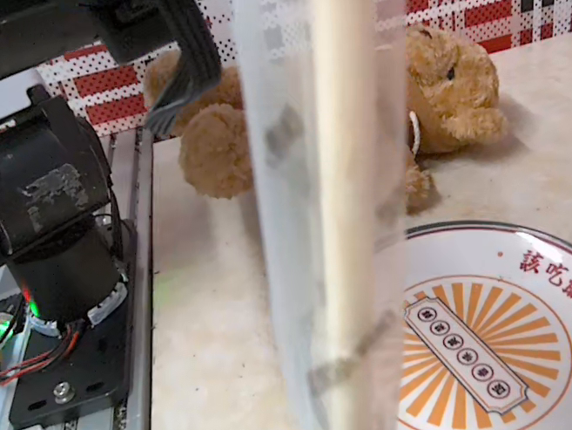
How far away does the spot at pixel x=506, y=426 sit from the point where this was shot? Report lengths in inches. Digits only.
11.6
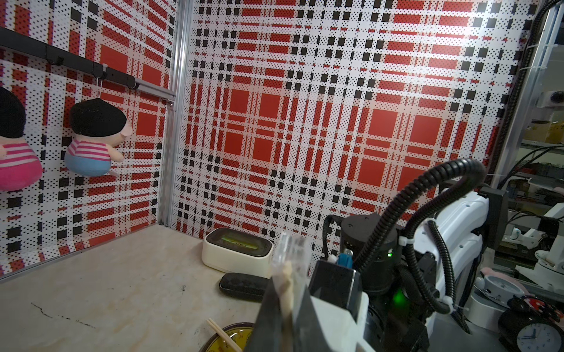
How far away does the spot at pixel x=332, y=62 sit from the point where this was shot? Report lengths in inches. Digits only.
24.0
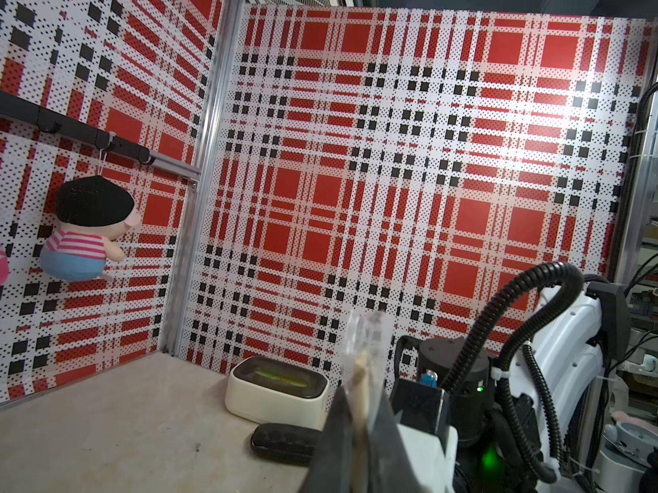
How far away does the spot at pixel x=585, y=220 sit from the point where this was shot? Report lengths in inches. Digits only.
21.4
